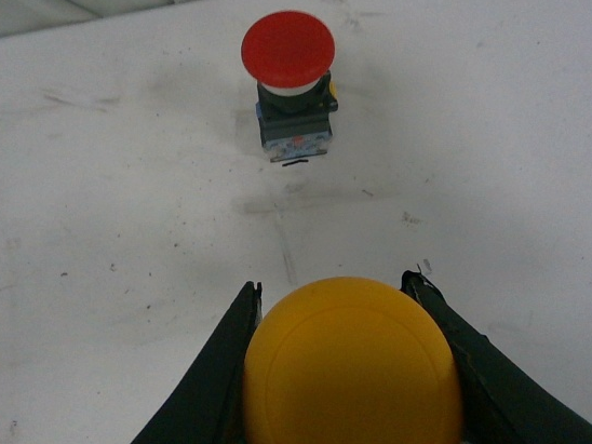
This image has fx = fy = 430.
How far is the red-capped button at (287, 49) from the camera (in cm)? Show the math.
Real size ≈ 3.9 cm
Opposite edges: (241, 49), (334, 49)
Size in the image = 334 − 241 = 93 px
Distance = focal length × real size / size in the image = 430 × 3.9 / 93 = 18.0 cm
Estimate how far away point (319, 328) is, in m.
0.073
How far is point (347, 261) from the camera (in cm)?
21.7
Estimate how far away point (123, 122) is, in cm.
25.8
